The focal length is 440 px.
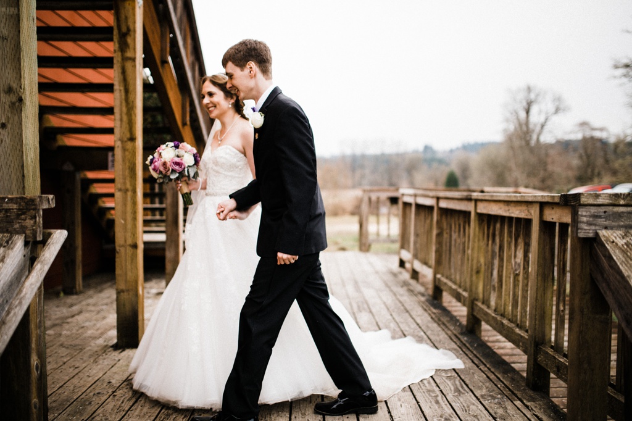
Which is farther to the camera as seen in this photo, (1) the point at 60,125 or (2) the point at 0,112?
(1) the point at 60,125

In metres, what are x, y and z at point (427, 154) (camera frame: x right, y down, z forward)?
(7.85, -3.94, 31.33)

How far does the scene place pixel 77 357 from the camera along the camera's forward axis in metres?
3.38

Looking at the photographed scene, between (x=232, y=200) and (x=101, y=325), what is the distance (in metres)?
2.73

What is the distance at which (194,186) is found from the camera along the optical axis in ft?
10.5

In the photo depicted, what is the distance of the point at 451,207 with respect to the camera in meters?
4.70

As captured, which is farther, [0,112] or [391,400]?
[391,400]

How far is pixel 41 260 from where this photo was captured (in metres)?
1.83

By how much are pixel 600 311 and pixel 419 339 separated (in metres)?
1.86

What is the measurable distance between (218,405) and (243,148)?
5.05 ft

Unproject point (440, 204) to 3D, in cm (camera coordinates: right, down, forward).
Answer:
(143, -7, 511)

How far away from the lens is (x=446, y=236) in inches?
198

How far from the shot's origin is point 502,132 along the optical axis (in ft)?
88.6

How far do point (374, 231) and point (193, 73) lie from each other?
1250 cm

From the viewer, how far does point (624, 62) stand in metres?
12.1

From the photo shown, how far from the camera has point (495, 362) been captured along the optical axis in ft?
10.7

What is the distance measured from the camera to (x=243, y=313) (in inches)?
83.9

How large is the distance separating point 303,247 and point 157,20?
314cm

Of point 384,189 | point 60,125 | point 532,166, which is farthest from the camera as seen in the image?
point 532,166

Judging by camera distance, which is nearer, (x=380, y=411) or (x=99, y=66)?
(x=380, y=411)

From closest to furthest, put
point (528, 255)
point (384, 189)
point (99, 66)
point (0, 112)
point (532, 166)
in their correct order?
point (0, 112), point (528, 255), point (99, 66), point (384, 189), point (532, 166)

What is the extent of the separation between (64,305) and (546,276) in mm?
4916

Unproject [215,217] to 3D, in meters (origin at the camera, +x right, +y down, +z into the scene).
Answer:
(-0.64, 0.05, 2.82)
